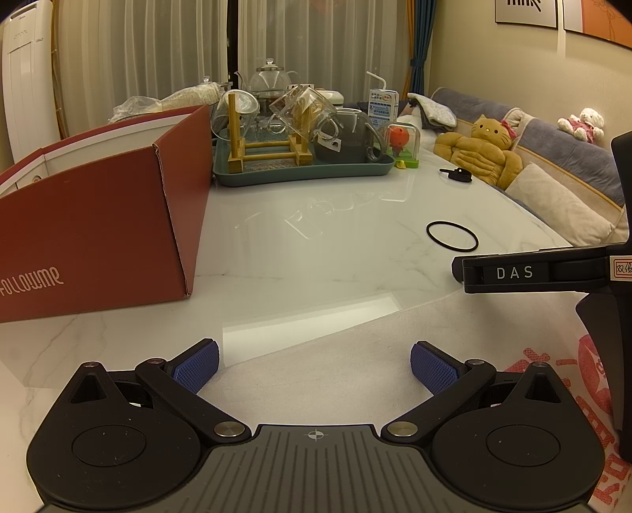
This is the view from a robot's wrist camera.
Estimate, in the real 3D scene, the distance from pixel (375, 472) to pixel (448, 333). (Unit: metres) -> 0.136 m.
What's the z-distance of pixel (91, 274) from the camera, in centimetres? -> 14.8 cm.
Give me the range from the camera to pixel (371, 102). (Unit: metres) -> 0.484 m.
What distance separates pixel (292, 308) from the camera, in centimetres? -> 18.1 cm.
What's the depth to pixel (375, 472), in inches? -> 1.8 in.
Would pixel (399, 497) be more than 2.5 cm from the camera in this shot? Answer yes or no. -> Yes.
